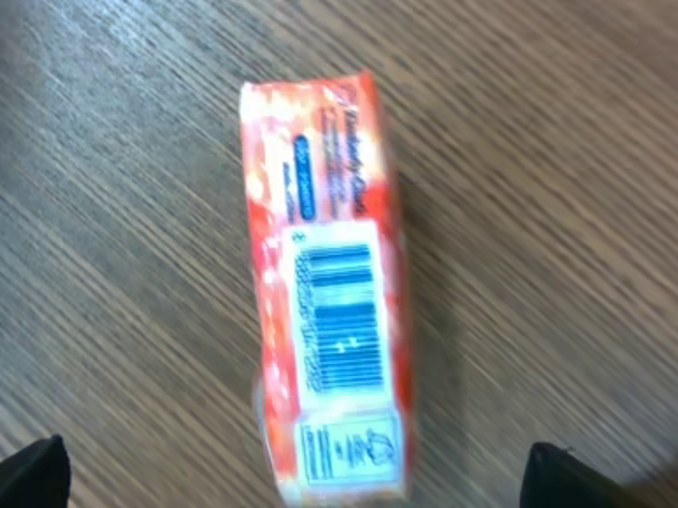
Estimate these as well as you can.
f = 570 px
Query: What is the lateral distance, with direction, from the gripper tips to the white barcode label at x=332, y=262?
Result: right by 0.6 centimetres
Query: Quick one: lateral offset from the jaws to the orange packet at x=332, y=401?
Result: right by 0.7 centimetres
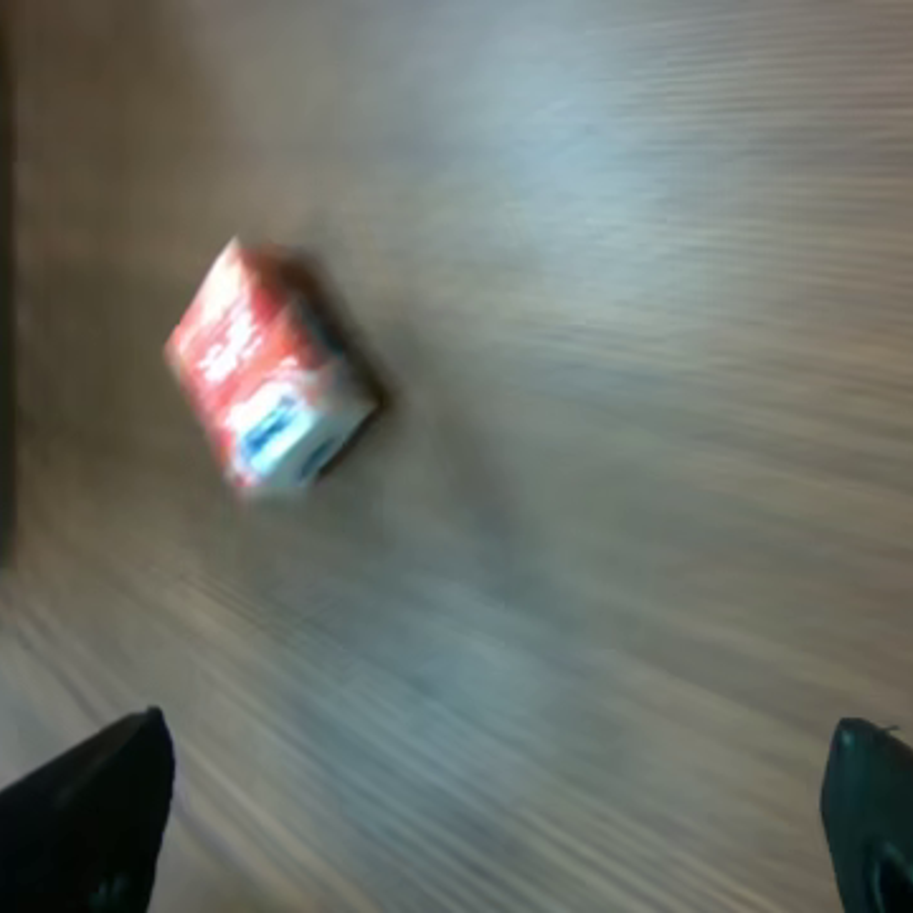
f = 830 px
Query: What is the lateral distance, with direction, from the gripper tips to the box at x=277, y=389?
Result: left by 7.2 centimetres
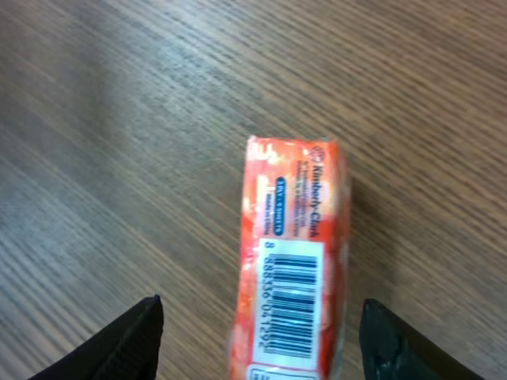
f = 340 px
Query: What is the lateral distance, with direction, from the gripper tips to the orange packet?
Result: right by 0.7 centimetres
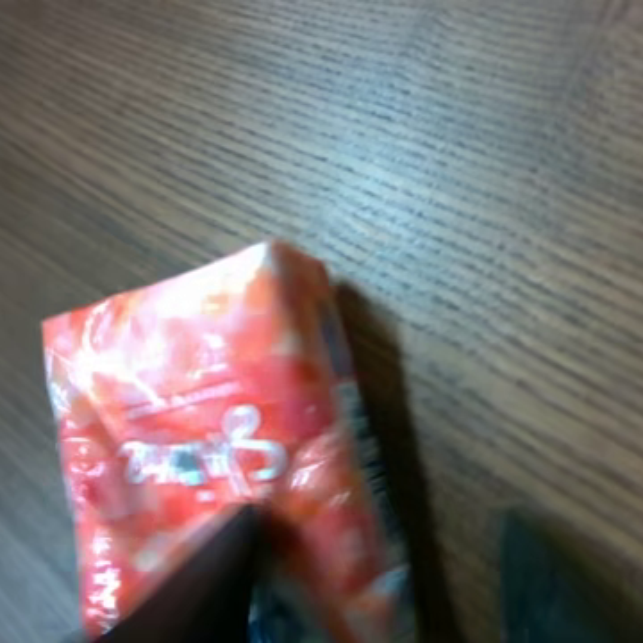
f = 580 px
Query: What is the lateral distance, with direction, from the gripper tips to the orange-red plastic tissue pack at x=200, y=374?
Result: left by 3.0 centimetres
